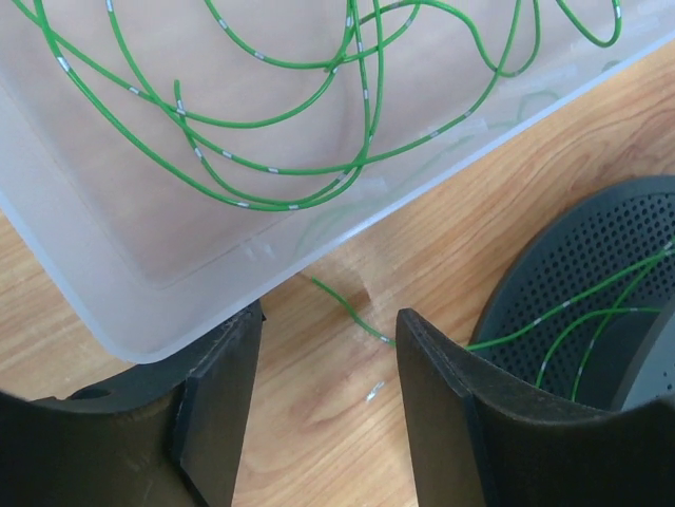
Comparing how far the spot at (600, 186) and the spot at (190, 204) are from the camera, the nearer is the spot at (190, 204).
The estimated depth of the spot at (383, 355) from the camera is 6.7 inches.
The Euclidean distance from the spot at (218, 42) to the spot at (383, 355) measures 4.6 inches.
By my estimate, the spot at (474, 135) is 6.4 inches from the camera.
From the viewpoint of this photo, the spot at (393, 320) is 6.6 inches away.
From where the picture was taken, the spot at (218, 42) is about 5.2 inches away.
Measured from the camera, the spot at (362, 144) is 6.0 inches away.
